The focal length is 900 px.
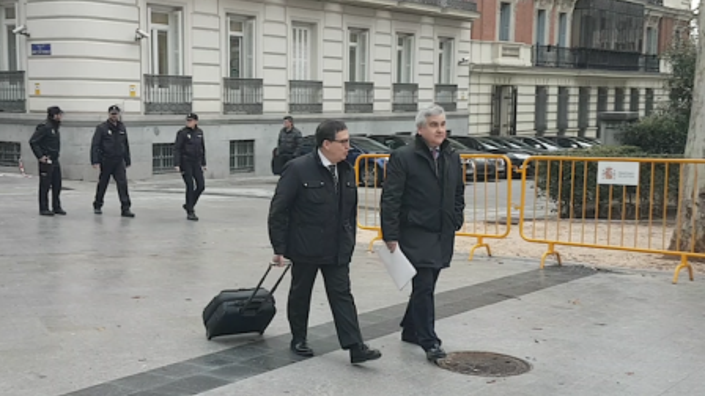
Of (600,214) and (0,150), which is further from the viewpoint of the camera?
(0,150)

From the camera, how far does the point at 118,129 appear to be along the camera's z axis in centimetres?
1407

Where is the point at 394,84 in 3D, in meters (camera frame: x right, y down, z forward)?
(1.44, -3.96, 31.24)

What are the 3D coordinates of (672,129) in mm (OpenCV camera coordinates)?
(6304, -1347, 17873)

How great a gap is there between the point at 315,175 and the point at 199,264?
4.09m

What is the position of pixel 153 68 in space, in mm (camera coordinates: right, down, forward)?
(-5116, -3336, 22965)

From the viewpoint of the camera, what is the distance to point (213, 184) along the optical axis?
22633 millimetres

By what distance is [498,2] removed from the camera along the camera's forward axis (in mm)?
37912

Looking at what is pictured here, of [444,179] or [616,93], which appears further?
[616,93]

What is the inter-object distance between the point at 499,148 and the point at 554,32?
15939mm

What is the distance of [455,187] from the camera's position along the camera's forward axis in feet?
21.4

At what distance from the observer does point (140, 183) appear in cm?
2195

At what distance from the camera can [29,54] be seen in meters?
21.4

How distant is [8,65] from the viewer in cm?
2259

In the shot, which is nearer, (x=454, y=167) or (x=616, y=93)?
(x=454, y=167)

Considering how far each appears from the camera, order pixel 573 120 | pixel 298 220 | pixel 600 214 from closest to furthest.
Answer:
pixel 298 220
pixel 600 214
pixel 573 120

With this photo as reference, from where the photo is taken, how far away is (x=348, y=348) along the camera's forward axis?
612 cm

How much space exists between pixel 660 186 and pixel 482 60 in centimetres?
2474

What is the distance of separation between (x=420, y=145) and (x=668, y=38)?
165 feet

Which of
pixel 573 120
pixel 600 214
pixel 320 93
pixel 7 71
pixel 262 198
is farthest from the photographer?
pixel 573 120

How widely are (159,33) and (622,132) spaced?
38.8 feet

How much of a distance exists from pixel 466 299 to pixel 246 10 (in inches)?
721

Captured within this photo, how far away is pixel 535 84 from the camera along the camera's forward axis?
40894 mm
